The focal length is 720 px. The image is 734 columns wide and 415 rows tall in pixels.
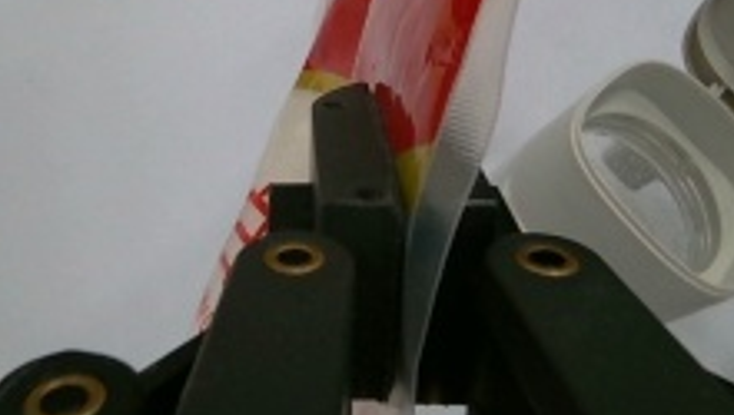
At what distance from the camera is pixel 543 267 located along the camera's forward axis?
3.08 inches

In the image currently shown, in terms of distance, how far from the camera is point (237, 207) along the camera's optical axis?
0.28 meters

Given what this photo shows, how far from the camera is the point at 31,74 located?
0.888ft

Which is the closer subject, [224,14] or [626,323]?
[626,323]

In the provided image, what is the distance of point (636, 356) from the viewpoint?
6.5 centimetres

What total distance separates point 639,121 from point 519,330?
8.61 inches

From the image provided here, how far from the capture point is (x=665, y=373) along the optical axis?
0.206 ft

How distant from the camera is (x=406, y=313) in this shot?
8.6 cm

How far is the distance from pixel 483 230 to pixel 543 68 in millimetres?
319

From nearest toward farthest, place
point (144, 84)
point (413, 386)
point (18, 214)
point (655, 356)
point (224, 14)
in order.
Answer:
point (655, 356), point (413, 386), point (18, 214), point (144, 84), point (224, 14)

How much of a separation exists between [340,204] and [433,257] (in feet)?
0.04

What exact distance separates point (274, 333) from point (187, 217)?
217mm

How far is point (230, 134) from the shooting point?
295mm

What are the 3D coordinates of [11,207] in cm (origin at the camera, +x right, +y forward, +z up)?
(-12.7, 24.8, 0.0)

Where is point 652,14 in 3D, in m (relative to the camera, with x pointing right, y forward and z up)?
(0.171, 0.439, 0.116)

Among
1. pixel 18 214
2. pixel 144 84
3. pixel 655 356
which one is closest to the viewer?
pixel 655 356

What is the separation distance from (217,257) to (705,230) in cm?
17.4

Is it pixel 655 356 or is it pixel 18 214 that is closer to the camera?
pixel 655 356

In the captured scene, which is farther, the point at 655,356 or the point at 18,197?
the point at 18,197

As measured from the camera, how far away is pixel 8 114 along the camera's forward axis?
261mm

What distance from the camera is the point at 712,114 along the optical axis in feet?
0.85

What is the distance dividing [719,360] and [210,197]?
0.790 ft

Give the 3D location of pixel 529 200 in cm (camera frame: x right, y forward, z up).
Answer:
(5.1, 23.7, 0.3)
